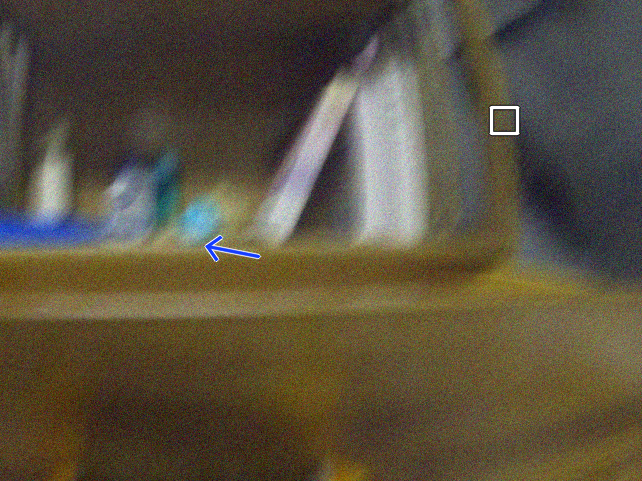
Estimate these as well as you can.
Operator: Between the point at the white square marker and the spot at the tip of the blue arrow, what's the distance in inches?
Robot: 12.0 inches.
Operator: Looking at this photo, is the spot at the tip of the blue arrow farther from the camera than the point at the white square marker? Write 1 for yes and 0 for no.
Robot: 0
